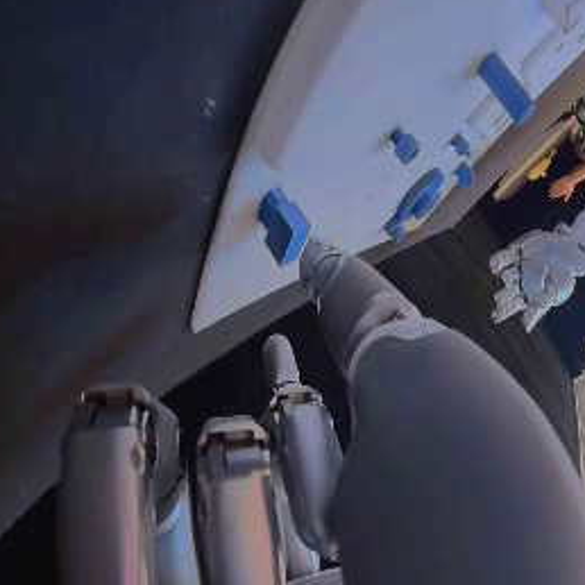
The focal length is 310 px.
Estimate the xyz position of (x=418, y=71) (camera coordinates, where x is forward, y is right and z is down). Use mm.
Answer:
(123, 51, -85)

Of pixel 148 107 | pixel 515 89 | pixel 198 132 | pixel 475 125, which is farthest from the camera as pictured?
pixel 475 125

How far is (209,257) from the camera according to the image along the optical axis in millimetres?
160

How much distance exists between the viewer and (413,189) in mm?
288

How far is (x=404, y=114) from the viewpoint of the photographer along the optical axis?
15.0 centimetres

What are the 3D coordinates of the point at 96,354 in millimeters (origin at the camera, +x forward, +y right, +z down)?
(143, -102, 19)

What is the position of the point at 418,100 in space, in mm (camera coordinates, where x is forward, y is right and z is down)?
(146, 61, -85)

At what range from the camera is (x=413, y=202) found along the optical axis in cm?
29.4

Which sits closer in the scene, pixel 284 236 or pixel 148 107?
pixel 148 107

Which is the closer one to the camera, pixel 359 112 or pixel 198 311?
pixel 359 112

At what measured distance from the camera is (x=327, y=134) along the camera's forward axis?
0.125 meters

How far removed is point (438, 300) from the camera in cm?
130.7

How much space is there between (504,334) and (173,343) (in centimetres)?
184.5

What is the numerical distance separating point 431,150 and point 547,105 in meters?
0.340

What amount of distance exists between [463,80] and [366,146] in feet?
0.243

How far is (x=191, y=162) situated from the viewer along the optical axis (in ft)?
0.383

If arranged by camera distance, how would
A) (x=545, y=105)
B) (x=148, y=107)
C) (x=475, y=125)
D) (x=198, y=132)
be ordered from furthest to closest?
(x=545, y=105) → (x=475, y=125) → (x=198, y=132) → (x=148, y=107)

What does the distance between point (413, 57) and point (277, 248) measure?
0.093 meters

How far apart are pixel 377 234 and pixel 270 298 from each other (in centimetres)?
14.2

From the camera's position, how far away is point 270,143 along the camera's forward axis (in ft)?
0.390

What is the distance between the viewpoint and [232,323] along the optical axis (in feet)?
0.827

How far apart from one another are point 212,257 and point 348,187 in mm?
98
